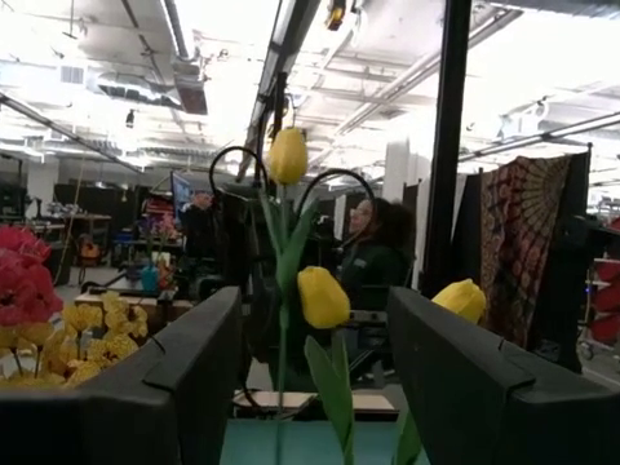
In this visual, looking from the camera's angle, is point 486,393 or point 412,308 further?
point 412,308

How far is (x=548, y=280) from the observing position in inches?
101.51

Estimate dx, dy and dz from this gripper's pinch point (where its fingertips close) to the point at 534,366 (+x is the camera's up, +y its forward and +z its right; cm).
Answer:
(-0.1, -4.2, 3.3)

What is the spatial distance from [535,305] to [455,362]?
2.88 m

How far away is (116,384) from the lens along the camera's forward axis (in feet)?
0.19

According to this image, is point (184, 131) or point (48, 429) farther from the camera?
point (184, 131)

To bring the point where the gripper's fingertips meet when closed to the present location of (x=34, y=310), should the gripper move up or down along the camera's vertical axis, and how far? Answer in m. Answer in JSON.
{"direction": "down", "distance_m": 0.028}

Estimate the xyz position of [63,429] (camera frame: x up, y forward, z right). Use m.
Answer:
(-0.016, 0.033, -0.021)

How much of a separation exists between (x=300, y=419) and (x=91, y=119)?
552.1 cm

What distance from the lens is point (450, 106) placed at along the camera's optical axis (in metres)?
0.76

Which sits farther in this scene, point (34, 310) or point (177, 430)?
point (34, 310)

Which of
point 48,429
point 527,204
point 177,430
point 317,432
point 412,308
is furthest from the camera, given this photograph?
point 527,204

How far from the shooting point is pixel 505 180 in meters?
3.10

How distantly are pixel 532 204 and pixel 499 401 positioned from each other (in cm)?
306.5

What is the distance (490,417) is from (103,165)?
19.424 ft

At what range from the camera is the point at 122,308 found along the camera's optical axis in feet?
0.93

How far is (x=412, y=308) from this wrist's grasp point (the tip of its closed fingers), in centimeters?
2.7

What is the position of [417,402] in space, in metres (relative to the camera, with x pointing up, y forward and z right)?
(-0.036, 0.089, 0.023)

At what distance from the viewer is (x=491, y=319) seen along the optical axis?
297.8 centimetres

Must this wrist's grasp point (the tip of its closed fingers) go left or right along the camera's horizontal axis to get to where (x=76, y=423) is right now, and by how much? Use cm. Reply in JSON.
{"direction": "left", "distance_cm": 2.2}

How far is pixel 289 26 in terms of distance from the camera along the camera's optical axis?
8.010 feet

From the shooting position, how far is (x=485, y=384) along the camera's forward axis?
2.63 inches

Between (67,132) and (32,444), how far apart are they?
6.12m

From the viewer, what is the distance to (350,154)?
5399mm

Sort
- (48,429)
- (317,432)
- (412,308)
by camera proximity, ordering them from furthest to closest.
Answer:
(317,432), (412,308), (48,429)

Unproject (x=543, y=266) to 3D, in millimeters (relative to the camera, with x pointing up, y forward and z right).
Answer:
(-206, 2591, 1393)

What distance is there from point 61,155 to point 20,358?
5.87 m
